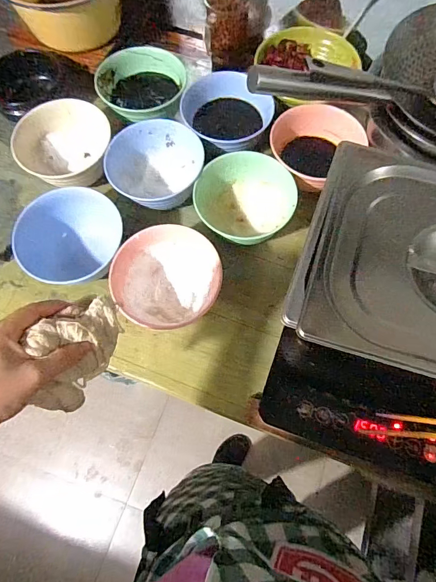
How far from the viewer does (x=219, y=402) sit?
56.6cm

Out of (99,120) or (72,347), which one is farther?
(99,120)

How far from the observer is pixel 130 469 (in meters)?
1.227

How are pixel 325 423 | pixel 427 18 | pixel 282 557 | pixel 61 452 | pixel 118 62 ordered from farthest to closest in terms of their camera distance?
pixel 61 452
pixel 118 62
pixel 427 18
pixel 325 423
pixel 282 557

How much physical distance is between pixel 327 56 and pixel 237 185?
30.8cm

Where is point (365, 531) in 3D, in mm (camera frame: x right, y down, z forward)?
(407, 665, 985)

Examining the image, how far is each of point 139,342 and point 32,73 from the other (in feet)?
1.745

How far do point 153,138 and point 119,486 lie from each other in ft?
3.521

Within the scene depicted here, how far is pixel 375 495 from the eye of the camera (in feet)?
3.324

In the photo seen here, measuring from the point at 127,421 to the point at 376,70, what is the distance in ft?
3.930

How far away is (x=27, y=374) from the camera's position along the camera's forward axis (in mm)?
323

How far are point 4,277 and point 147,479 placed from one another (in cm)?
87.0

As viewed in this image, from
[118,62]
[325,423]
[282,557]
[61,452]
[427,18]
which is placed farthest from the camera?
[61,452]

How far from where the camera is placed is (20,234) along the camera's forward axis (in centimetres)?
58.0

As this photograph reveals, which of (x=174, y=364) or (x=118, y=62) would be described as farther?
(x=118, y=62)

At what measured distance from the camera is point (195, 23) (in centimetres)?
79.6

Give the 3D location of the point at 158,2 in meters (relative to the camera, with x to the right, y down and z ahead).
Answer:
(-0.116, -0.580, 0.778)

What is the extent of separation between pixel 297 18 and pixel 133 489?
1330 mm

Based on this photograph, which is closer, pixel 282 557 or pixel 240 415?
pixel 282 557

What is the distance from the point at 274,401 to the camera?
0.501m

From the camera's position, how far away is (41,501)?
1.154 metres

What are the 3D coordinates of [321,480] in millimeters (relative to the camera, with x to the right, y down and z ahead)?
(337, 615, 1167)

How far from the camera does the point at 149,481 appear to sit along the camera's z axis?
3.979 ft
